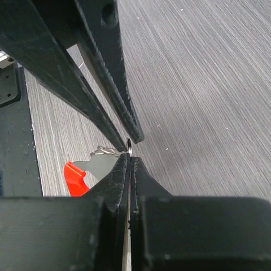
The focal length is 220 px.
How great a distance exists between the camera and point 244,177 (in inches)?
9.73

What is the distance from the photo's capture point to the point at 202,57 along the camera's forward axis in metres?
0.317

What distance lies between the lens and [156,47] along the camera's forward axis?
0.340m

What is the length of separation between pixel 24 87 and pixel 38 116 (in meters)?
0.066

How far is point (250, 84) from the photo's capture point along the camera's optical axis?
0.941 feet

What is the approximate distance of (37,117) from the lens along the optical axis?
336mm

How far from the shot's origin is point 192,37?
0.333 metres

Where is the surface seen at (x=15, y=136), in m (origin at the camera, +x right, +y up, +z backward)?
(-0.180, -0.002, -0.329)

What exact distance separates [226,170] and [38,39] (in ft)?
0.769

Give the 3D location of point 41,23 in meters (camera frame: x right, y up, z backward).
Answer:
(-0.035, 0.041, -0.081)

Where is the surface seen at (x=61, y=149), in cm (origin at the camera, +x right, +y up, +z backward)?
(-10.3, -1.9, -30.7)

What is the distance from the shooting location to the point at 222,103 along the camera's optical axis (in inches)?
11.22

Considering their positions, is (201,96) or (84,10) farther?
(201,96)

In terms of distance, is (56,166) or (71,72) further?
(56,166)

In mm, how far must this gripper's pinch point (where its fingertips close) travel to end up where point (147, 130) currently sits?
146

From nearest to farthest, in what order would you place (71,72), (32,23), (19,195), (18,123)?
(32,23) < (71,72) < (19,195) < (18,123)

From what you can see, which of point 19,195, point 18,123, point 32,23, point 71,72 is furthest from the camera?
point 18,123

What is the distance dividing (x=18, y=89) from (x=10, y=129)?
70 mm

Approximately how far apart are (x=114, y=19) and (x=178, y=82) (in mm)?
225

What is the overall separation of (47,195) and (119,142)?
0.198m

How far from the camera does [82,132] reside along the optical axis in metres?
0.310

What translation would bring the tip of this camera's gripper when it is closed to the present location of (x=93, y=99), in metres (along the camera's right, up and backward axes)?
(-0.018, 0.036, 0.036)

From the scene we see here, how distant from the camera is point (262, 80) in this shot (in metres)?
0.286

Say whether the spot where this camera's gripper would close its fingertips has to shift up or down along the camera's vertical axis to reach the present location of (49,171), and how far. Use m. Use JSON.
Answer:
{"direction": "down", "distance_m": 0.031}

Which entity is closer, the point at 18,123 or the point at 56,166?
the point at 56,166

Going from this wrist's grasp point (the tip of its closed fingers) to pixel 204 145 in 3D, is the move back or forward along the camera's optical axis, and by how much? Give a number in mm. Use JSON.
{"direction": "forward", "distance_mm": 120}

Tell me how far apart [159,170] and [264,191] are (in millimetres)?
117
